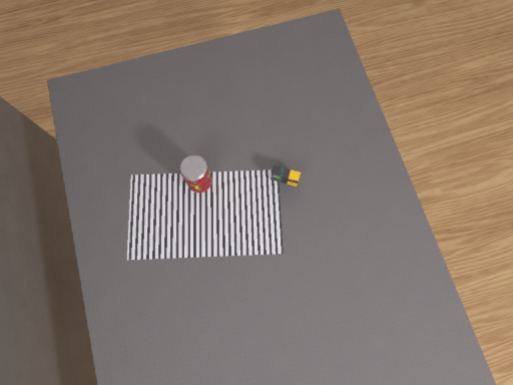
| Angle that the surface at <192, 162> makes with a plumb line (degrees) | 90° |
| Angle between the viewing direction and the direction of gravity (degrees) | 15° |
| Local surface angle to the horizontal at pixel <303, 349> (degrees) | 0° |
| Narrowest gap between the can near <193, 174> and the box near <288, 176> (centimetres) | 15.8 cm |
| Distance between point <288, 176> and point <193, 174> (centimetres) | 24.2 cm |
